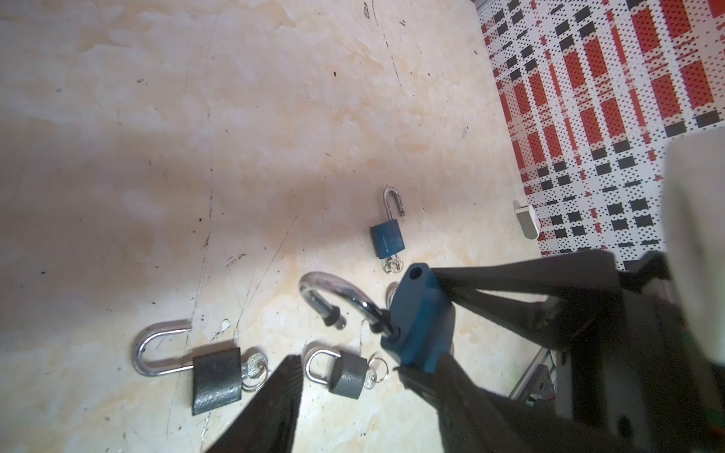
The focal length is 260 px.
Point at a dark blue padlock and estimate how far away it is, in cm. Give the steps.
Pixel: (389, 244)
Edges: (387, 272), (388, 186)
Size in the image = sqrt((388 - 387)**2 + (272 - 186)**2) = 86 px
Physical size ~ 9.3 cm
Distance from the camera = focal length * physical size / size in the image = 260 * 9.3 / 86 = 28.1 cm
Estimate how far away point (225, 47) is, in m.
0.220
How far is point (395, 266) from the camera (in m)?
0.294
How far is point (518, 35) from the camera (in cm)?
58.9
